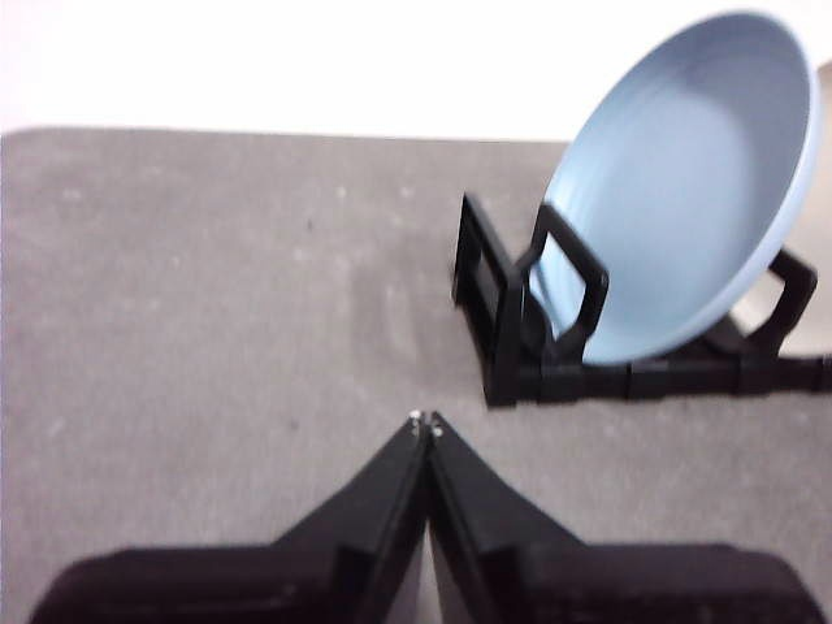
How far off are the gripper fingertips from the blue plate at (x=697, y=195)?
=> Something like 26.0 cm.
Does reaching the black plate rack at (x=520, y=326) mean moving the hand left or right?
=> Right!
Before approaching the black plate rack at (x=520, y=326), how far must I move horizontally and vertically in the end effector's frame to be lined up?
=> The gripper should go 4.9 cm right and 4.1 cm down.
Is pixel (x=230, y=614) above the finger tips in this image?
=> No.
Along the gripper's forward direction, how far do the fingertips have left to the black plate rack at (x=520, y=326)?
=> Looks like 16.5 cm.
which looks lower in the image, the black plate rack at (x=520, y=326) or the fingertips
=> In the image, the fingertips appear lower than the black plate rack at (x=520, y=326).
